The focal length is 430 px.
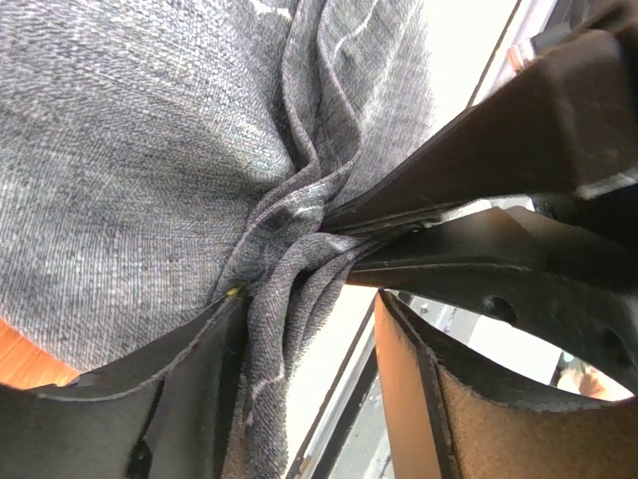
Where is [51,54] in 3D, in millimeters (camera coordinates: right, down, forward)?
(-54, -37, 85)

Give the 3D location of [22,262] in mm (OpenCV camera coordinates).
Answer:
(-67, 5, 95)

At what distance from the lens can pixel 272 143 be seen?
132mm

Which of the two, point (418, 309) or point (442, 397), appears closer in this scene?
point (442, 397)

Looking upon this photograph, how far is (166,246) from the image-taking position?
12.1cm

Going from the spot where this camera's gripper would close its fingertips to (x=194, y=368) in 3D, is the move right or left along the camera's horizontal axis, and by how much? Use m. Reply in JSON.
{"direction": "left", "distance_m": 0.023}

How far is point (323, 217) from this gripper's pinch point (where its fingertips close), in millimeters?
29

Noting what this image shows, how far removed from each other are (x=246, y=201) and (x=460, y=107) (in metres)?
0.170

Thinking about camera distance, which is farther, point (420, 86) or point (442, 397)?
point (420, 86)

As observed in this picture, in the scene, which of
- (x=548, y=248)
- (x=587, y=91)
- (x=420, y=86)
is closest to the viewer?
(x=587, y=91)

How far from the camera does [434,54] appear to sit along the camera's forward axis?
21.8 centimetres

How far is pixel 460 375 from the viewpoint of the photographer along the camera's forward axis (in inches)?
2.99

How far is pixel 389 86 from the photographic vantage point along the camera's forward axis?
17.5cm

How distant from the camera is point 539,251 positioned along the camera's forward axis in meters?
0.096

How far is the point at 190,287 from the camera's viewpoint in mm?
126

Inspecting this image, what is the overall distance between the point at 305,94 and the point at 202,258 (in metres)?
0.063

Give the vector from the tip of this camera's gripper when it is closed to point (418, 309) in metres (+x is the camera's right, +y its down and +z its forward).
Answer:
(0.067, 0.024, 0.126)

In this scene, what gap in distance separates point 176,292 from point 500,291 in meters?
0.087

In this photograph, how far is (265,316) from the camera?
12.5 centimetres

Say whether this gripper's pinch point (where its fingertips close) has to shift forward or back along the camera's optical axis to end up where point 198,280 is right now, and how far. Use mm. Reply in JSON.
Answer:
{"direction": "back", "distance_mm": 21}

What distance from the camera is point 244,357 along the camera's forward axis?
0.427 ft

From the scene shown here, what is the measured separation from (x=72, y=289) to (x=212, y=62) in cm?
6.7

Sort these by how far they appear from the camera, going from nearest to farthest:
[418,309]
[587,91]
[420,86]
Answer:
[587,91], [420,86], [418,309]

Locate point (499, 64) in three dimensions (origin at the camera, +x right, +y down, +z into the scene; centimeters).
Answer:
(11.7, -11.4, 28.3)

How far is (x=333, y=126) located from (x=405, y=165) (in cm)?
4.3

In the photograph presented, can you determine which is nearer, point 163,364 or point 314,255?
point 163,364

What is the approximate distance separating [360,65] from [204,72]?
71mm
